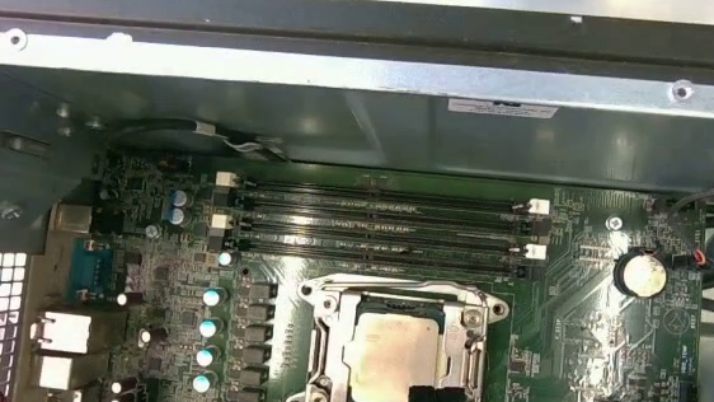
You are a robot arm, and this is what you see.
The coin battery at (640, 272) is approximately 1.0 inches in width.
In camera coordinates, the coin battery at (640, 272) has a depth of 9.3 inches.
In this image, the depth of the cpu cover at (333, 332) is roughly 9.5 inches.
